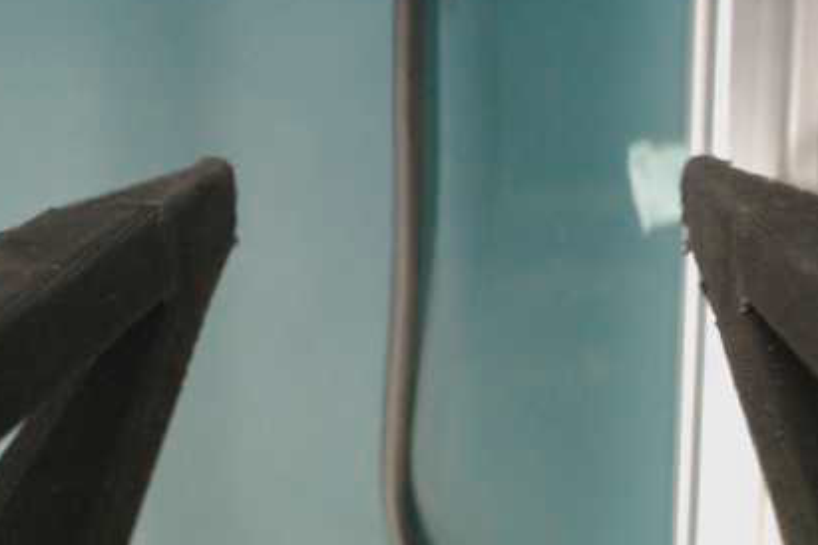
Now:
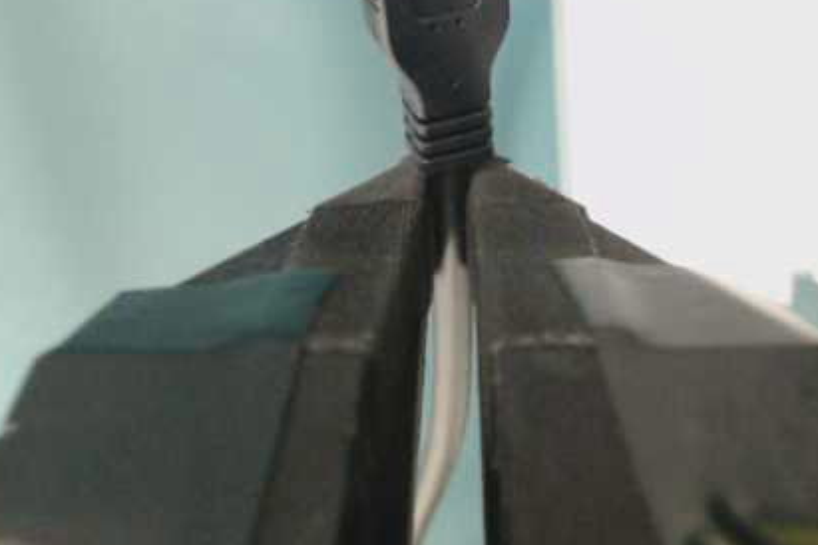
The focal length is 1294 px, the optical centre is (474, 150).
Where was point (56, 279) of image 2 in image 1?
out of view
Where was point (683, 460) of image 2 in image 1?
on the gripper
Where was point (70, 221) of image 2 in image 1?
out of view
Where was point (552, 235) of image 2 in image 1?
on the gripper
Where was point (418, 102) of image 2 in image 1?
moved
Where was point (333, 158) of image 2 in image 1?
out of view
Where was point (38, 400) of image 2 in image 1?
on the gripper
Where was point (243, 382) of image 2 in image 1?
on the gripper
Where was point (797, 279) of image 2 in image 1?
out of view
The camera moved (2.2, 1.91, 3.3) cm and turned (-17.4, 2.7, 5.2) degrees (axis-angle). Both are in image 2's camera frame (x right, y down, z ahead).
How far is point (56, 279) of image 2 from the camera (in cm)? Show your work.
In image 1: out of view, so can't triangulate
Depth ~ 28.3 cm
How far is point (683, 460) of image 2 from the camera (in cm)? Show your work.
In image 1: it moves with the camera, so can't triangulate
Depth ~ 7.1 cm
